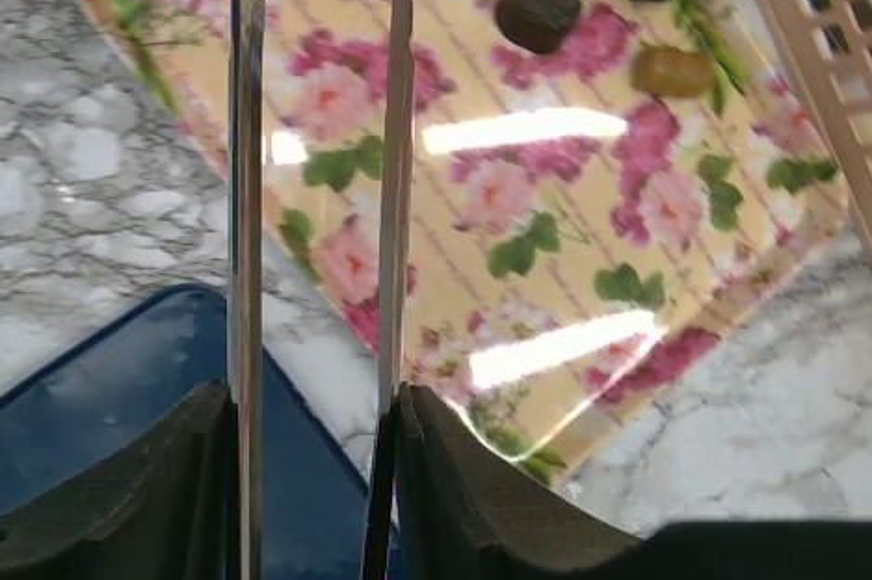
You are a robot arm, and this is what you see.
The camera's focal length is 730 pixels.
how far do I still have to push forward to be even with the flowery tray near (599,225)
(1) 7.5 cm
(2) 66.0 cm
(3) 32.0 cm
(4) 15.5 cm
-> (4)
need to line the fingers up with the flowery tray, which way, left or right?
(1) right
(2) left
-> (1)
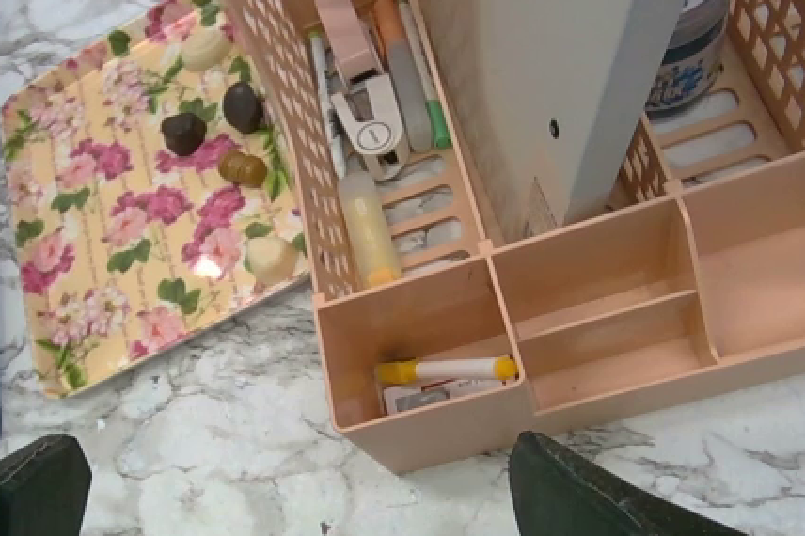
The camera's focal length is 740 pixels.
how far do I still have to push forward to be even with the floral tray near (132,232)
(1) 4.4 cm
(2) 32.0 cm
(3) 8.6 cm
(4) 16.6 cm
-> (2)
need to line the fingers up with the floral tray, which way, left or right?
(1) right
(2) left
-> (2)
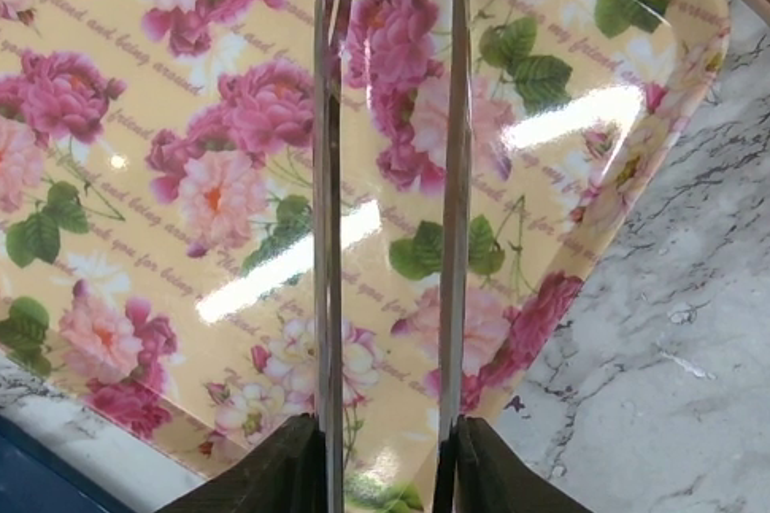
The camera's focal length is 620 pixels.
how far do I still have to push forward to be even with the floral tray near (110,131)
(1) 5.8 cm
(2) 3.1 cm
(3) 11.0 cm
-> (3)
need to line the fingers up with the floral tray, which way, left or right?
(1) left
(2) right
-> (1)
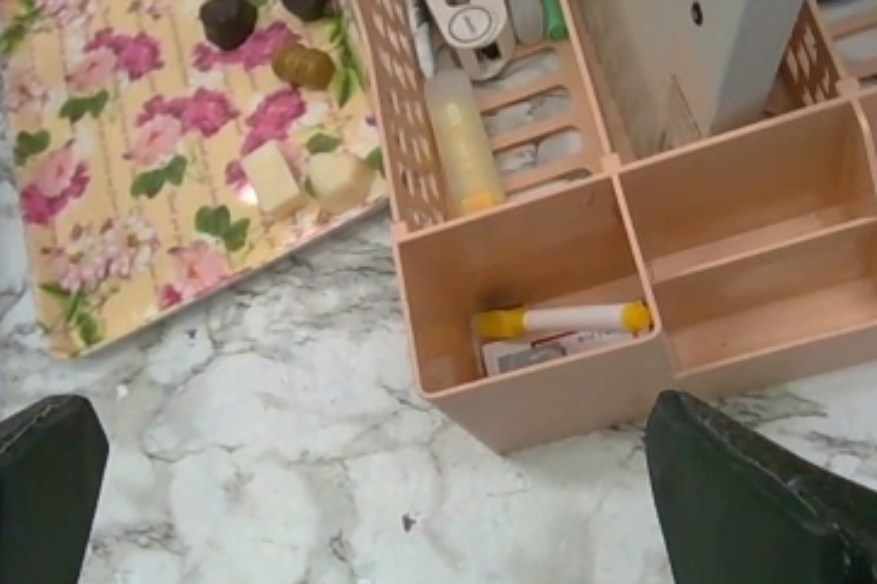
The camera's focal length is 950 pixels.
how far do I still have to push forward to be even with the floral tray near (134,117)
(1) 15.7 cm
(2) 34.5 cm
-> (2)
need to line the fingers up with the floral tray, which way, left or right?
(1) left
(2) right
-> (1)
